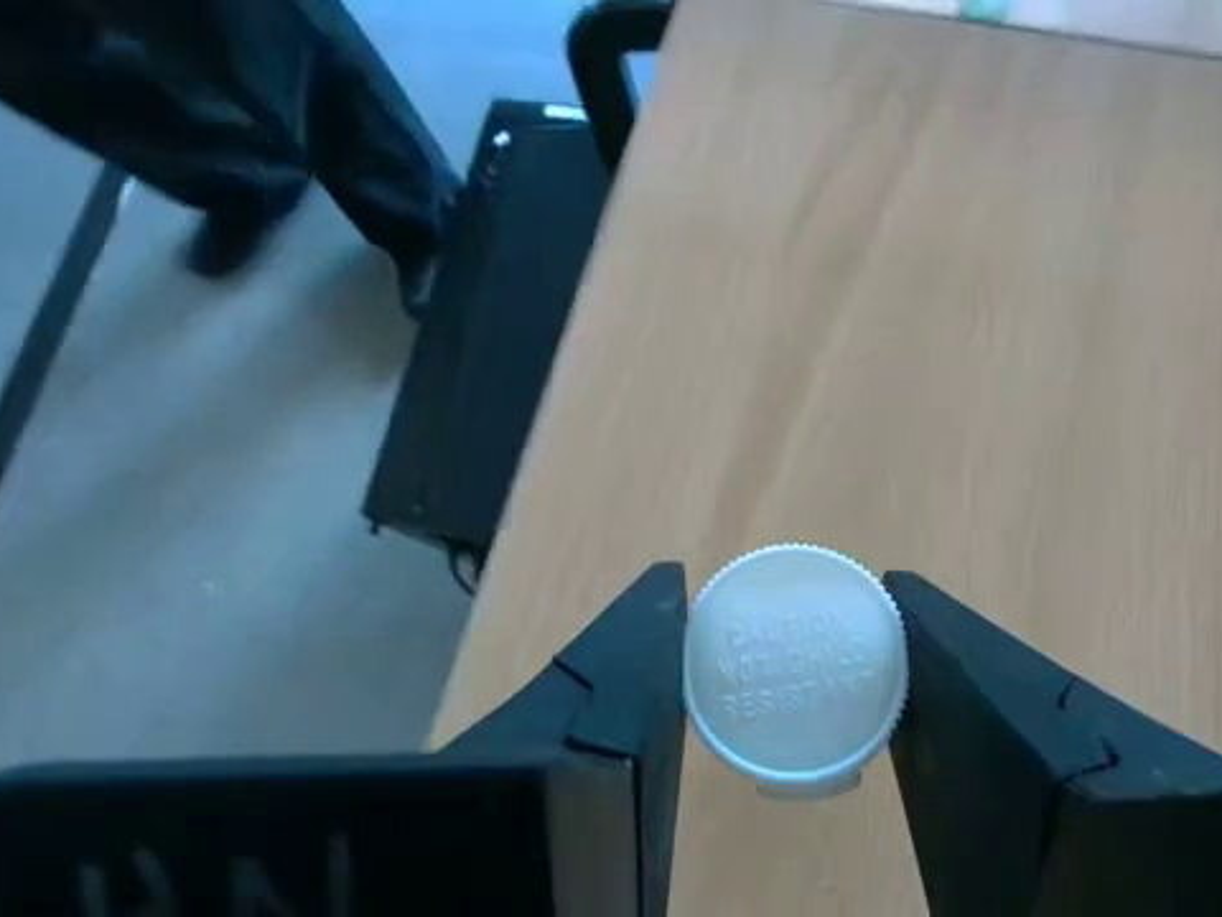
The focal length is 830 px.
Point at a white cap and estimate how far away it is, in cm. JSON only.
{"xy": [798, 653], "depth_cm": 9.3}
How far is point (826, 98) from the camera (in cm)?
22.8
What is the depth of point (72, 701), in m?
1.150
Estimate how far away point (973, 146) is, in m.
0.219
